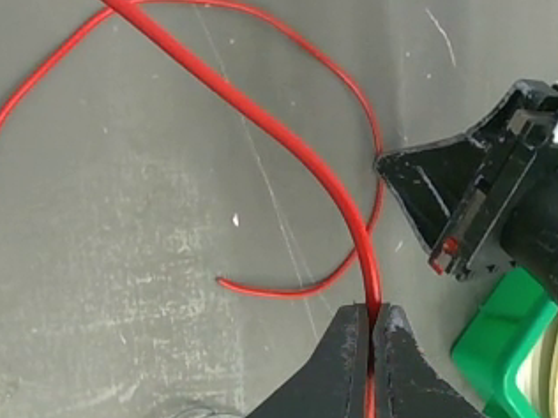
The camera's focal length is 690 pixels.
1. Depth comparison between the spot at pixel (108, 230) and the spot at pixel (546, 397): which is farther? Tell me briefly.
The spot at pixel (546, 397) is the farther one.
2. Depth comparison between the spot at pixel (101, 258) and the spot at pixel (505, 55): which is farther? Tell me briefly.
The spot at pixel (505, 55) is the farther one.
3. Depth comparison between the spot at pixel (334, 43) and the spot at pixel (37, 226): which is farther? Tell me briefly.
The spot at pixel (334, 43) is the farther one.
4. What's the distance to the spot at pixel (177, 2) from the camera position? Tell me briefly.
Looks like 34 centimetres.
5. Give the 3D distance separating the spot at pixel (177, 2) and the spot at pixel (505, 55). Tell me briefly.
The distance is about 23 centimetres.
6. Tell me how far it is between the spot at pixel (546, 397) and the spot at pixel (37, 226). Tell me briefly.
approx 35 centimetres
